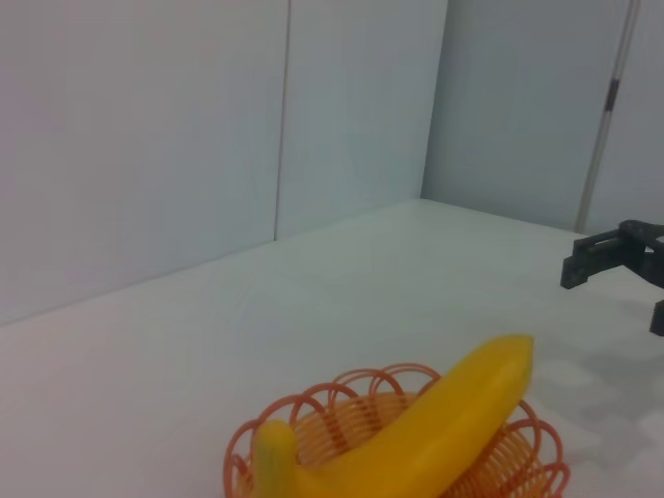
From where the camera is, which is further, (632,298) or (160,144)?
(632,298)

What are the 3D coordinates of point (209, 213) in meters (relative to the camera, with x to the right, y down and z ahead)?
(-0.123, -0.041, 0.669)

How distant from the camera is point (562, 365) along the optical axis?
1.754 ft

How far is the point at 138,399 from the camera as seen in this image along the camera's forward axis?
0.432 meters

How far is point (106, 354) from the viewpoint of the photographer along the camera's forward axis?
488 millimetres

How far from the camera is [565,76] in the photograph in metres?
0.933

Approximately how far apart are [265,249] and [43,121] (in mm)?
317

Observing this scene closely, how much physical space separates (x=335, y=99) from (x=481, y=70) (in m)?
0.321

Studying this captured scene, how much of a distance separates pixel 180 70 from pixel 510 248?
490mm

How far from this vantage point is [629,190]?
3.017 ft

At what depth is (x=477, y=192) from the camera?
1.056 meters

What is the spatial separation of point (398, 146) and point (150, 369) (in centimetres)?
62.0

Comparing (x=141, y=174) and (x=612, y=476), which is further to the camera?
(x=141, y=174)

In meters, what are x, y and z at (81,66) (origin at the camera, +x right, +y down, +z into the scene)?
(-0.192, -0.146, 0.503)

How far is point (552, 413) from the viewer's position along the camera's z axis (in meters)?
0.461

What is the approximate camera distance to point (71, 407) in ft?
1.375

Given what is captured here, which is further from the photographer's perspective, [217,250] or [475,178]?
[475,178]
